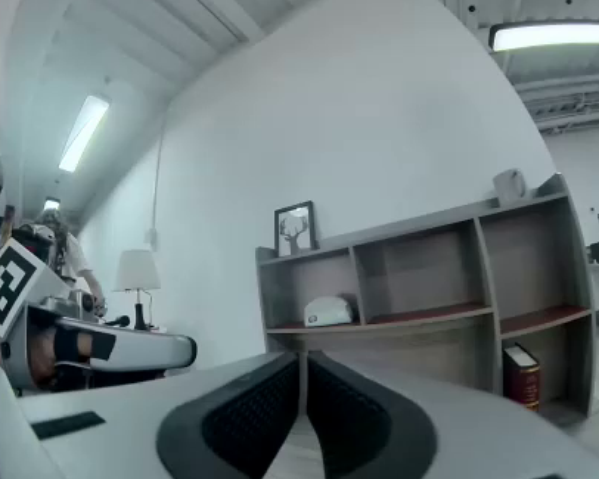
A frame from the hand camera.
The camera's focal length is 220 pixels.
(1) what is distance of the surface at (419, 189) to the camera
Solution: I'd estimate 62.4 cm.
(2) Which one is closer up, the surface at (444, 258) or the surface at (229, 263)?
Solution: The surface at (444, 258) is closer to the camera.
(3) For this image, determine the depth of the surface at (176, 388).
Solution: It's about 6.2 cm away.
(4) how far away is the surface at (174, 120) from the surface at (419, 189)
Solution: Roughly 180.6 cm.
